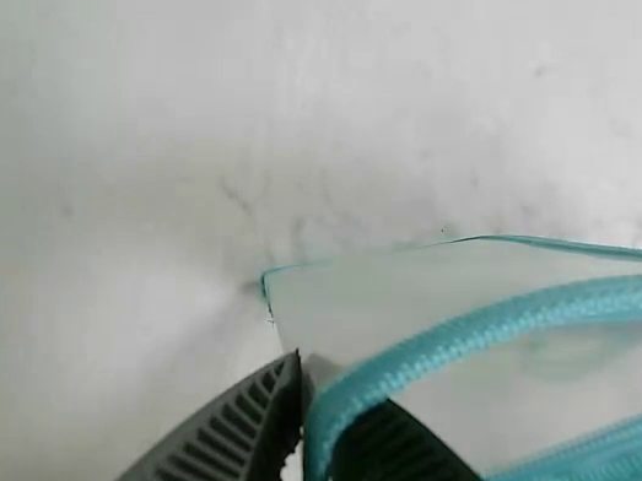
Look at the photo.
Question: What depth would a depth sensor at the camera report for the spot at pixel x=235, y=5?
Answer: Looks like 33.6 cm.

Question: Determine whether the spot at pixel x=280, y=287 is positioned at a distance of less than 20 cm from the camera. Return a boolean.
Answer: False

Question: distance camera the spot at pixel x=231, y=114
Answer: Depth: 31.9 cm.

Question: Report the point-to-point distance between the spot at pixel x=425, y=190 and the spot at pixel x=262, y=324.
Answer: Straight line: 11.7 cm.

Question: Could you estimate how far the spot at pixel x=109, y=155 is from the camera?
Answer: 31.4 cm or so.

